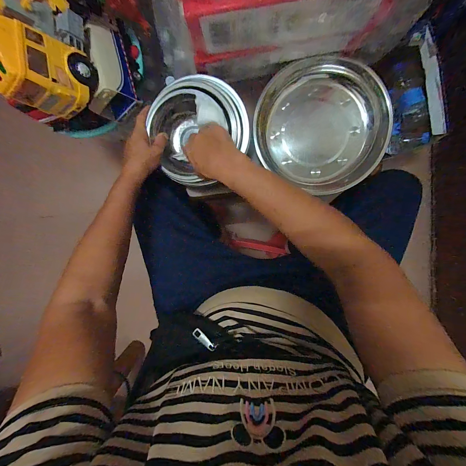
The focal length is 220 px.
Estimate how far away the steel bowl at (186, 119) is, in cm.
41.1
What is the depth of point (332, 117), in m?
0.436
